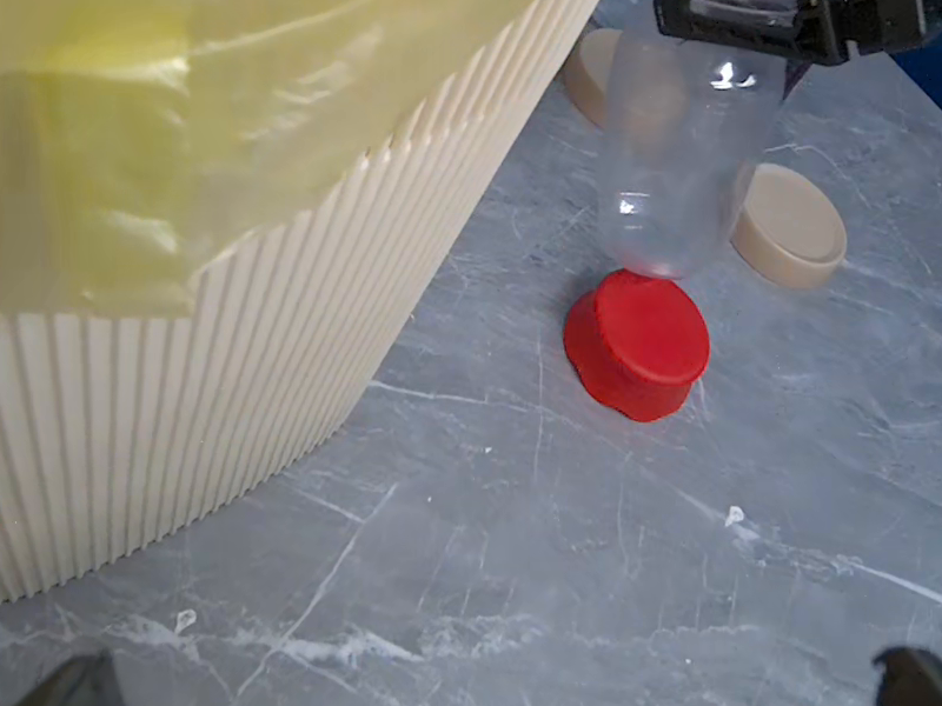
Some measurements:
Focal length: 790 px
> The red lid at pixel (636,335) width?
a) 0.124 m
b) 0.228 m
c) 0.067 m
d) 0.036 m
c) 0.067 m
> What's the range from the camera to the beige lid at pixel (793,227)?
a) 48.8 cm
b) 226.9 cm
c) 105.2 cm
a) 48.8 cm
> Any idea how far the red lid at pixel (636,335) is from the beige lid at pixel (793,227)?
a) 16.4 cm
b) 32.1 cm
a) 16.4 cm
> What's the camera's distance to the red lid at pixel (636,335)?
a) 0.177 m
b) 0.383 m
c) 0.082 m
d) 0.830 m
b) 0.383 m
